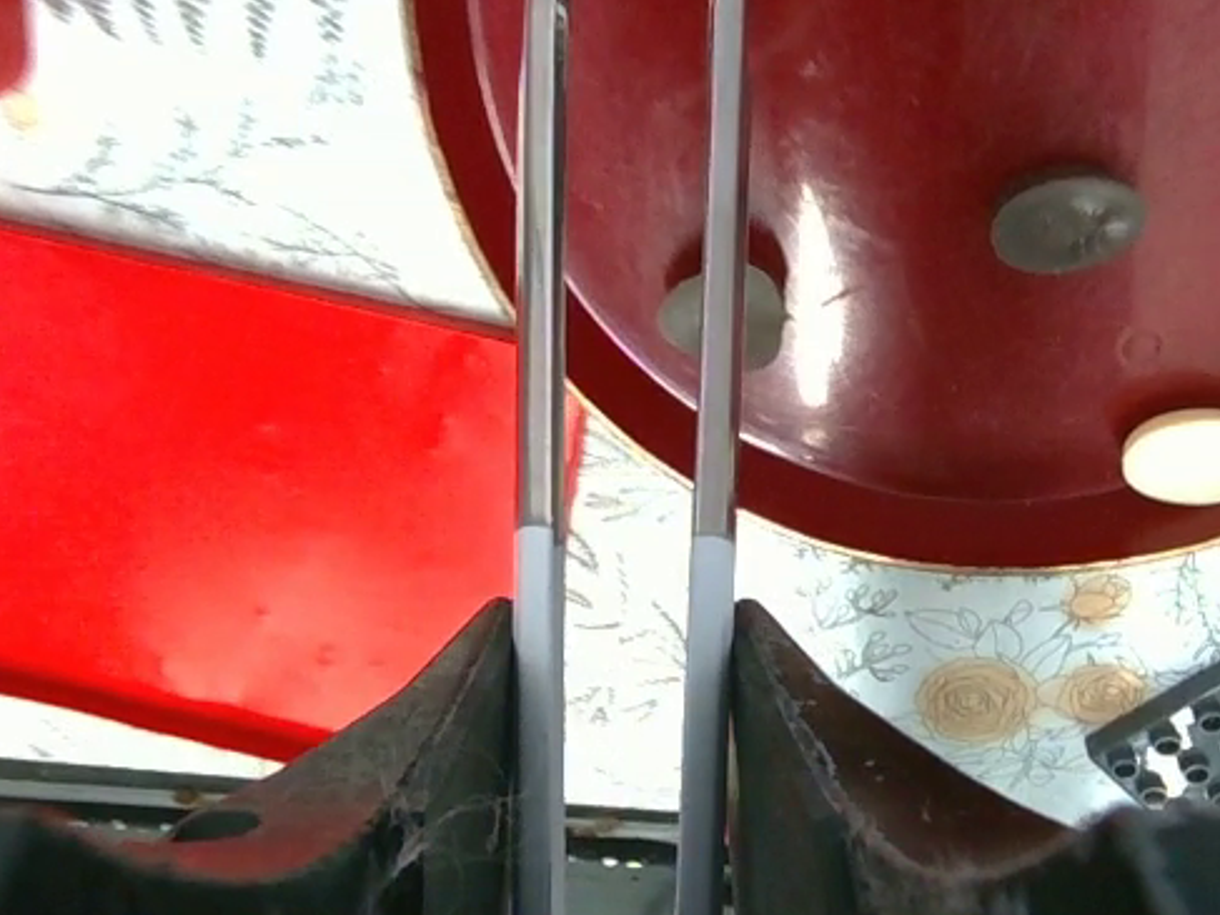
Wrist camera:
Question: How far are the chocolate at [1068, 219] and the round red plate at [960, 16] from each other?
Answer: 5.6 cm

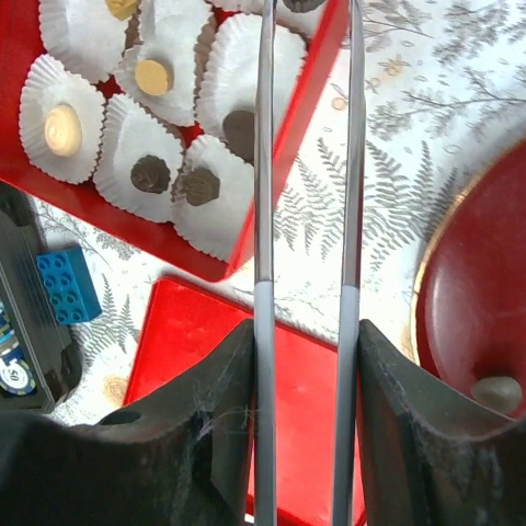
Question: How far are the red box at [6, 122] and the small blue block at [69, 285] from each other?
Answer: 13.5 cm

